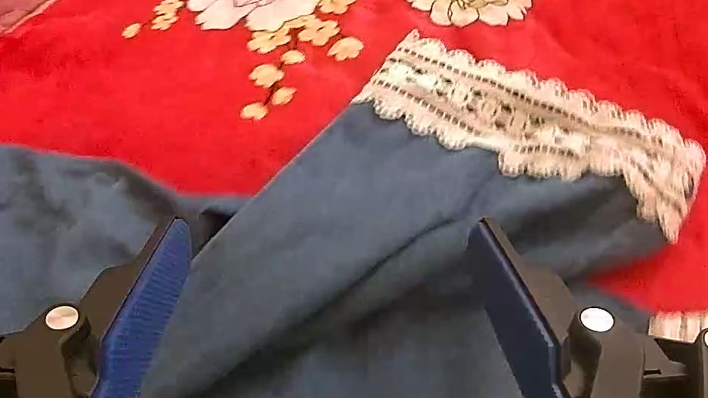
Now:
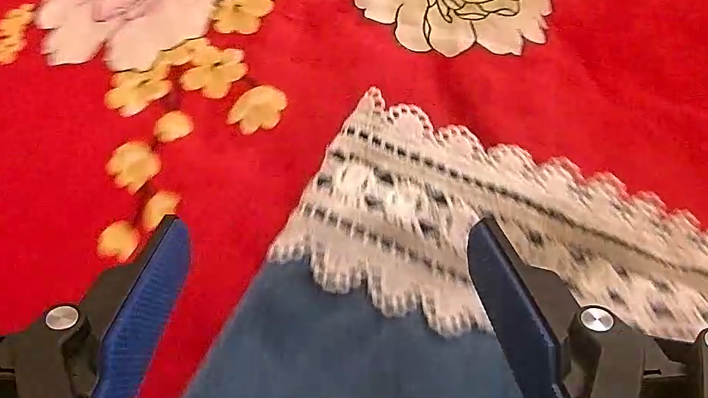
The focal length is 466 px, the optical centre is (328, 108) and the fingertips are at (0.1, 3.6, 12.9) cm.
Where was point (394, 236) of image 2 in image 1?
[423, 94]
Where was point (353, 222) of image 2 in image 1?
[399, 88]
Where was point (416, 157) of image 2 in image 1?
[436, 62]
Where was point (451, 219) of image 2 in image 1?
[453, 90]
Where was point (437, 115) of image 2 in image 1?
[450, 45]
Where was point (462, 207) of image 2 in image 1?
[460, 86]
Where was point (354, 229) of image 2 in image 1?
[400, 91]
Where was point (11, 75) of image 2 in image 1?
[166, 36]
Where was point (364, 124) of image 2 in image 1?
[407, 45]
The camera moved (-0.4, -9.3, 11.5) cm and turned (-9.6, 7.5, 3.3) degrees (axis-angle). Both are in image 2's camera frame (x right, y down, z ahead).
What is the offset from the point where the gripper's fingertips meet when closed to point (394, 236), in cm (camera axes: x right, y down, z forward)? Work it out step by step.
Same point in image 1: (423, 94)
Lens distortion: small
Without the rotation = (423, 94) rotated by (9.6, -7.5, -3.3) degrees = (359, 12)
Disparity in y = 12 - 236 = -224 px
Pixels from centre = 12 - 108 = -96 px
Depth = (focal length * move down - pixels from centre * move ahead) / disparity = (466 * (-9.3) - (-96) * 11.5) / (-224) = (-4333.8 - (-1104)) / (-224) = -3229.8 / (-224) = 14.4 cm
Right of the camera ~ 2.1 cm
Down from the camera ~ 4.1 cm
From the fingertips = (right, down, depth) - fingertips = (2.1, 4.1, 14.4) - (0.1, 3.6, 12.9) = (2.0, 0.5, 1.5) cm
Between the fingers? maybe
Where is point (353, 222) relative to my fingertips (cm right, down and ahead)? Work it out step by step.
Same point in image 1: (399, 88)
Lens distortion: small
Without the rotation = (399, 88) rotated by (9.6, -7.5, -3.3) degrees = (335, 7)
Disparity in y = 7 - 222 = -215 px
Pixels from centre = 7 - 108 = -101 px
Depth = (focal length * move down - pixels from centre * move ahead) / disparity = (466 * (-9.3) - (-101) * 11.5) / (-215) = (-4333.8 - (-1161.5)) / (-215) = -3172.3 / (-215) = 14.8 cm
Right of the camera = (x - centre x) * depth / focal length = (353 - 328) * 14.8 / 466 = 0.8 cm
Down from the camera = (y - centre y) * depth / focal length = (222 - 108) * 14.8 / 466 = 3.6 cm
From the fingertips = (right, down, depth) - fingertips = (0.8, 3.6, 14.8) - (0.1, 3.6, 12.9) = (0.7, 0.0, 1.9) cm
Between the fingers? no
